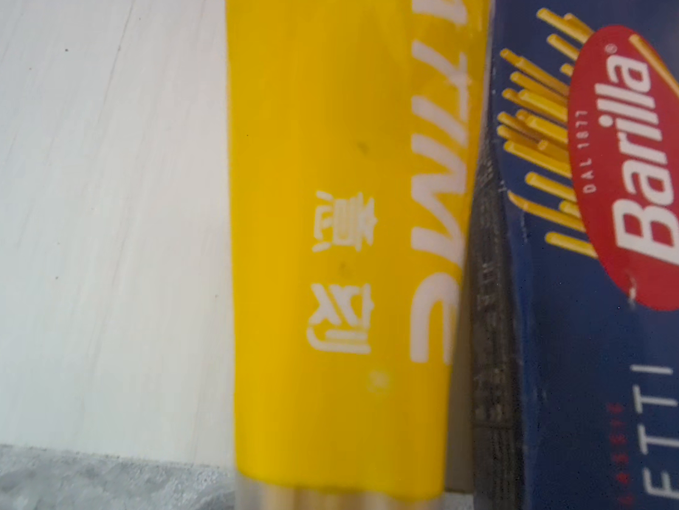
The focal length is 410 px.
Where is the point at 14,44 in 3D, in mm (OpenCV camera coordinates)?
(-155, -94, 187)

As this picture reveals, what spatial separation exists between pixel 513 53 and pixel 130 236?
0.496 ft

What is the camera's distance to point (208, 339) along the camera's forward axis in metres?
0.144

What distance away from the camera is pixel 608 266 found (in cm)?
10.6

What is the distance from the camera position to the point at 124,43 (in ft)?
0.609

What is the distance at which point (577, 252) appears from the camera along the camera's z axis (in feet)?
0.360

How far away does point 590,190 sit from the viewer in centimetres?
11.4

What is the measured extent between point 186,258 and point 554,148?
5.09 inches

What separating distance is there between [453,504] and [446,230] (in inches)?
2.19

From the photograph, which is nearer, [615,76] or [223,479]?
[615,76]

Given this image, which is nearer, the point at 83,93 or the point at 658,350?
the point at 658,350

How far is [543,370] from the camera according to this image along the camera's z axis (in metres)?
0.103

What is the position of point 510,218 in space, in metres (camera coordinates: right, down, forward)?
(0.049, -0.010, 0.120)

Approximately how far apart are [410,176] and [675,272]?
0.085m

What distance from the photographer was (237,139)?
0.067 metres

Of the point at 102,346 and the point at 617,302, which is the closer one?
the point at 617,302

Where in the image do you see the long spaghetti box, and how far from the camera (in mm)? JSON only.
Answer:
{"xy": [625, 329], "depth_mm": 101}

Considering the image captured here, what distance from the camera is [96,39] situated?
18.7cm
